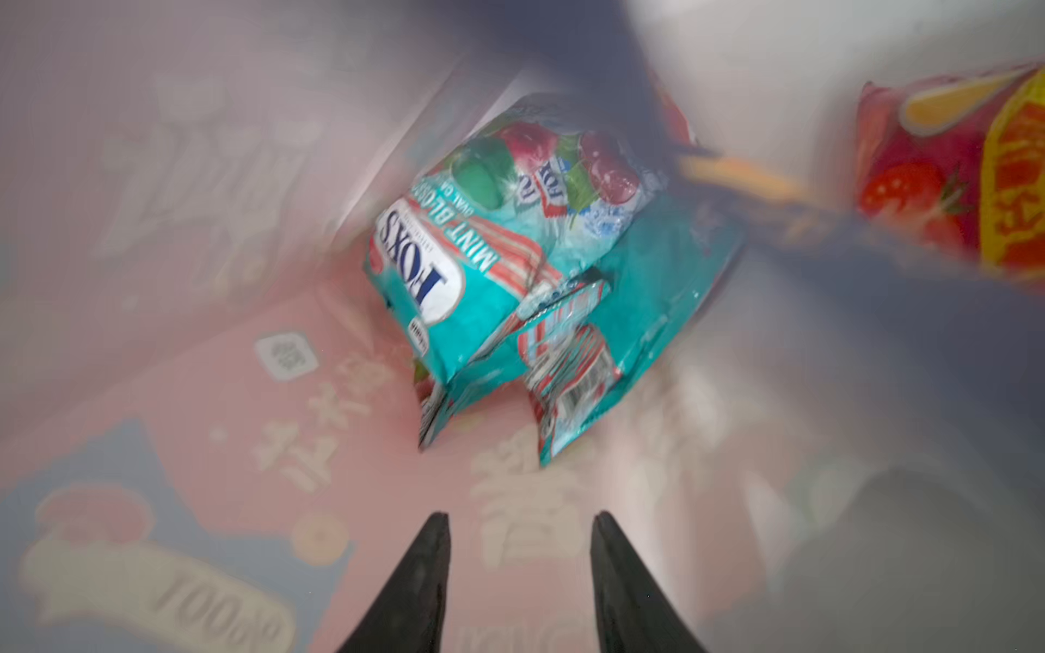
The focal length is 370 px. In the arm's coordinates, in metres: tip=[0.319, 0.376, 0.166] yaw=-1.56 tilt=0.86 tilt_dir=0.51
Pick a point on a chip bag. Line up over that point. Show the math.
Chip bag: pixel (948, 134)
Where the gripper would land: (637, 468)
Gap right in the image: about 0.132 m
Gap up in the image: about 0.118 m
Image right, in the arm's axes = (cos(yaw), sin(yaw)) = (cos(-1.56), sin(-1.56)) = (0.011, -1.000)
Image up, in the arm's axes = (-sin(yaw), cos(yaw)) = (1.000, 0.011)
Move = gap right * image right + gap up * image up = 0.132 * (0.011, -1.000) + 0.118 * (1.000, 0.011) = (0.119, -0.131) m
New position = tip + move = (0.319, 0.376) + (0.119, -0.131) = (0.438, 0.245) m
Distance to move = sqrt(0.119^2 + (-0.131)^2) = 0.177 m
Lined up to begin with (within 0.02 m)? 0.177 >= 0.02, so no
